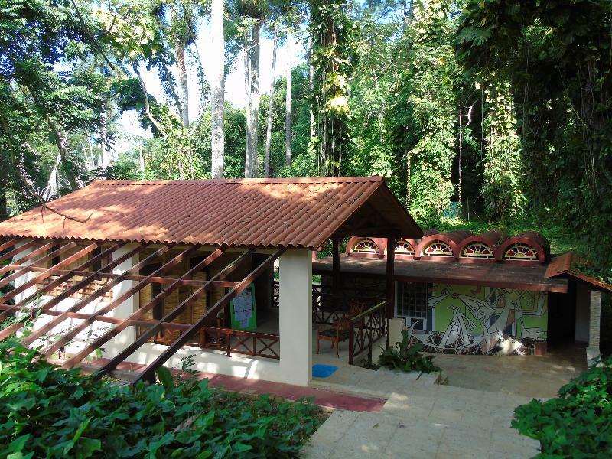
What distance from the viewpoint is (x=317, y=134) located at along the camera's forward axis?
62.6ft

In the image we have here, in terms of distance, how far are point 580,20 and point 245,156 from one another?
928 inches

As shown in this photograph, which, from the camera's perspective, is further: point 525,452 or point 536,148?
point 536,148

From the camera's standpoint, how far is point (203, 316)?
6500 mm

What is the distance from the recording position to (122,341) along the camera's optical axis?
31.8ft

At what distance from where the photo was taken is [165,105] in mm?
23953

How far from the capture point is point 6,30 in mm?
16984

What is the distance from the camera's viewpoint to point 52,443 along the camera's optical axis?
3.44m

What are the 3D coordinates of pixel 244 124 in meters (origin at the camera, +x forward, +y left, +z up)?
(33.06, 4.32, 7.38)

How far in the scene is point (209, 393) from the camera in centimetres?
459

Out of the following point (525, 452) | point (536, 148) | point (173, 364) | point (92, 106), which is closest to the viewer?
point (525, 452)

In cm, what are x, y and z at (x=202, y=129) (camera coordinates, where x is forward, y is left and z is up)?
(3109, 684, 659)

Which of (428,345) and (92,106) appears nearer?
(428,345)

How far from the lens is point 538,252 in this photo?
45.3ft

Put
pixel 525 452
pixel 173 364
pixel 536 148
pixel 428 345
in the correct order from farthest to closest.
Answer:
pixel 428 345 → pixel 536 148 → pixel 173 364 → pixel 525 452

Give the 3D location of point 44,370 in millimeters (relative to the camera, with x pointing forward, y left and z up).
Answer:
(4426, 2454, -1326)

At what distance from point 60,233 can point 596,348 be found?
12.3 meters

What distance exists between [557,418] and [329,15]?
16.4 metres

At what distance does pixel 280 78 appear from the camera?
1422 inches

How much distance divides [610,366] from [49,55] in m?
22.9

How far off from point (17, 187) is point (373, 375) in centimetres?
1507

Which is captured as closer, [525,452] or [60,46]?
[525,452]

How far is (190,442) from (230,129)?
3077 cm
